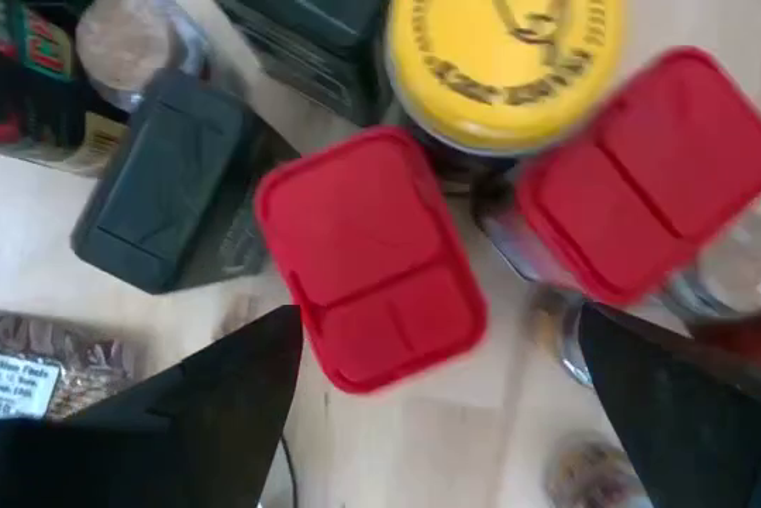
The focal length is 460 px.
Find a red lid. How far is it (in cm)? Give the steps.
Location: (350, 205)
Endpoints: (325, 151), (418, 371)
Apparent span = sqrt((418 - 325)^2 + (371 - 151)^2) = 239 px
Actual span ≈ 6.3 cm
Distance = focal length * actual span / apparent span = 460 * 6.3 / 239 = 12.1 cm
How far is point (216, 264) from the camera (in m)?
0.14
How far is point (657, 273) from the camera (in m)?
0.12
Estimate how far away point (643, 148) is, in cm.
12.2
